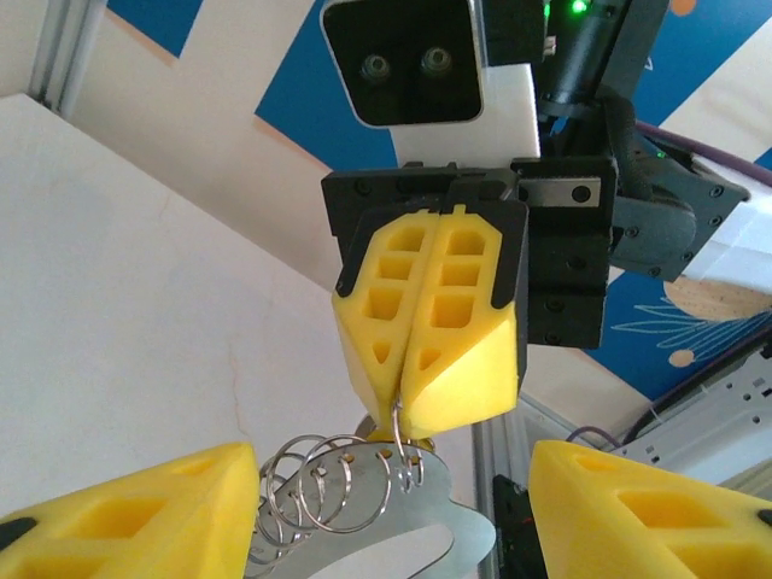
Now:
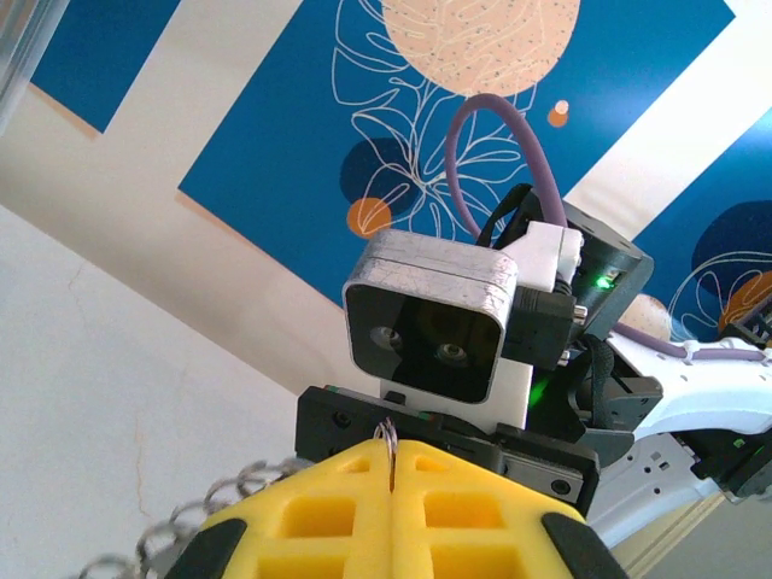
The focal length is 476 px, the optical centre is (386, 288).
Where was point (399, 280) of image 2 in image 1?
moved
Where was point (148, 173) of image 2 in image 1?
[225, 98]
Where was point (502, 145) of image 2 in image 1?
hidden
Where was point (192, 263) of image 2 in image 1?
[272, 192]
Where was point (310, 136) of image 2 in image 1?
hidden
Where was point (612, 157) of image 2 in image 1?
[752, 48]
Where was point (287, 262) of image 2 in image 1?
hidden
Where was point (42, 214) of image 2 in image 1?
[130, 146]
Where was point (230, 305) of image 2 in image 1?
[311, 234]
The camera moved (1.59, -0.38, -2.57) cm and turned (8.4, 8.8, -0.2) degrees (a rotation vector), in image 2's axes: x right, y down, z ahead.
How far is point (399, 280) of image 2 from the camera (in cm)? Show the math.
Match in image 1: it moved, so can't triangulate
Depth by eye ≈ 12.1 cm
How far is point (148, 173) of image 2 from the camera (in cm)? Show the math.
Match in image 1: (225, 98)
Lens distortion: small
Without the rotation = (225, 98) rotated by (-8.4, -8.8, 0.2) degrees = (149, 165)
Shift in y = 165 - 173 = -8 px, too small to triangulate
Depth by eye ≈ 63.3 cm
